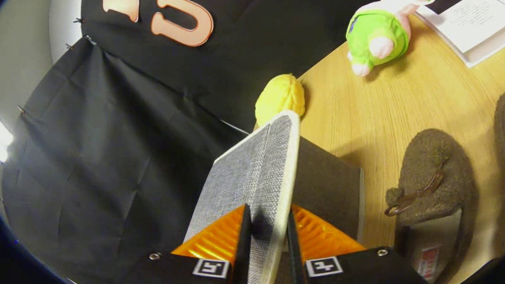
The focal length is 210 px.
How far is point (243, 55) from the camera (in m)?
0.812
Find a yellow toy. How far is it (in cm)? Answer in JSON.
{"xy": [280, 98], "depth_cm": 51.0}
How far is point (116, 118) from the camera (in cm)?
87.4
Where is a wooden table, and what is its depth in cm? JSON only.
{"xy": [363, 105], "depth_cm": 36.3}
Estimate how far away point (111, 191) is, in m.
0.732
